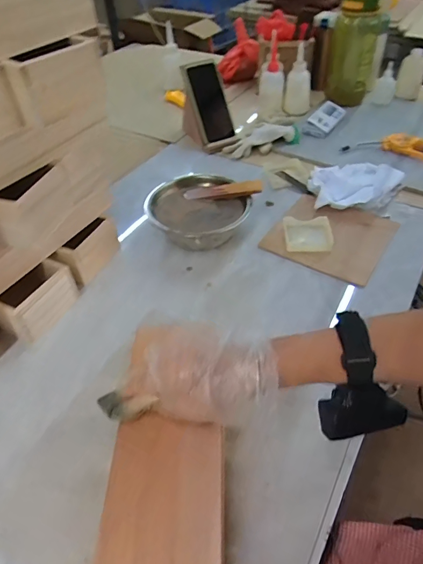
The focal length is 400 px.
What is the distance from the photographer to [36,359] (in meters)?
0.524

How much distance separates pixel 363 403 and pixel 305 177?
560 mm

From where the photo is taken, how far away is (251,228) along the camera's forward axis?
722mm

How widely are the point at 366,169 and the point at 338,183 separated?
0.245ft

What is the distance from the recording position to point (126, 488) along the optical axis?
1.126 feet

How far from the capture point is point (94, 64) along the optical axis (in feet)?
1.490

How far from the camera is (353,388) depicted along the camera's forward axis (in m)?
0.351

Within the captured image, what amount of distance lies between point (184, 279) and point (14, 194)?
0.267 metres

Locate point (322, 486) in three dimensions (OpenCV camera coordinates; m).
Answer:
(0.111, 0.204, 0.398)

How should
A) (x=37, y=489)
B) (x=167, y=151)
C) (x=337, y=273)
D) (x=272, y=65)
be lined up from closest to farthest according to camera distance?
1. (x=37, y=489)
2. (x=337, y=273)
3. (x=167, y=151)
4. (x=272, y=65)

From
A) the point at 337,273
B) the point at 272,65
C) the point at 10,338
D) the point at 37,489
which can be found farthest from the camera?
the point at 272,65

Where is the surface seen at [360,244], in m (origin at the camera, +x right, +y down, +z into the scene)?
(0.246, -0.062, 0.658)

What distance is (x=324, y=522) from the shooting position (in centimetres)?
38.1

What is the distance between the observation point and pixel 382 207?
2.394 ft

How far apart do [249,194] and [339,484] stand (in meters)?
0.451

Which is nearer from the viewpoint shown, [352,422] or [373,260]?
[352,422]

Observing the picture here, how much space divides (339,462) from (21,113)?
19.55 inches

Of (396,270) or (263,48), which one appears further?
(263,48)

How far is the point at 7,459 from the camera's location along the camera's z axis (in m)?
0.438

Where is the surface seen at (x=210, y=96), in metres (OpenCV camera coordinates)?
(-0.002, -0.433, 0.932)

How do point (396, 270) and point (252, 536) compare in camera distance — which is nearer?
point (252, 536)

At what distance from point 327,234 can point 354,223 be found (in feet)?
0.208

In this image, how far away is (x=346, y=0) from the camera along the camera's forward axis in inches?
36.47
